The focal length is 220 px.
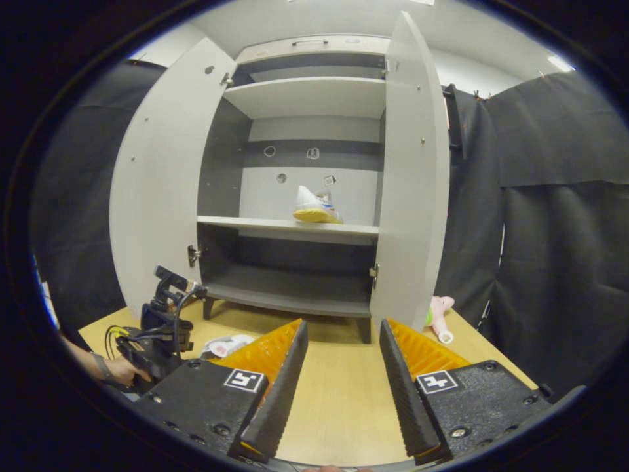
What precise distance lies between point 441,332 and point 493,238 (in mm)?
745

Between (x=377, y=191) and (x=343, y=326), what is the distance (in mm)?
480

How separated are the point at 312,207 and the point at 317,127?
0.47m

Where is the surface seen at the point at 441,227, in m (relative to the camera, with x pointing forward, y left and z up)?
(0.162, -0.113, 0.009)

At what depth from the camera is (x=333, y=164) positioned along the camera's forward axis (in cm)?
68.7

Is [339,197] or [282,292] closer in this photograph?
[282,292]

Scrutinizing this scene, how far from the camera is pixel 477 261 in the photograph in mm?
845

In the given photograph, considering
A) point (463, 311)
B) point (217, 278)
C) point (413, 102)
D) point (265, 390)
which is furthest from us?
point (463, 311)

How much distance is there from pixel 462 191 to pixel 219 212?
3.479 feet

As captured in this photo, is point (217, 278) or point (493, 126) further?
point (493, 126)

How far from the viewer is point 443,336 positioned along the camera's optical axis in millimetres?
441

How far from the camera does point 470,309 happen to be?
88.2 centimetres

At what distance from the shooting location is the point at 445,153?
0.501ft

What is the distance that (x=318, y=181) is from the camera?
70.3 centimetres

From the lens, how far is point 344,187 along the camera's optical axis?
2.263 ft

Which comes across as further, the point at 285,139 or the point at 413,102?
the point at 285,139

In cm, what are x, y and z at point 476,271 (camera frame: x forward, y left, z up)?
(85.2, -85.2, -21.0)

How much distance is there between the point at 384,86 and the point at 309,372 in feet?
2.65

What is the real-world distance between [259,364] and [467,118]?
1367mm

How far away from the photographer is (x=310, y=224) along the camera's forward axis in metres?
0.43

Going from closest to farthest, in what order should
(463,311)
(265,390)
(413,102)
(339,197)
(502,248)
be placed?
(265,390), (413,102), (339,197), (502,248), (463,311)

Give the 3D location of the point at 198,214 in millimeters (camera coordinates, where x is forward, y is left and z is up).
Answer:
(506, 319, 66)

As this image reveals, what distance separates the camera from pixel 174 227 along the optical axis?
16.32 inches
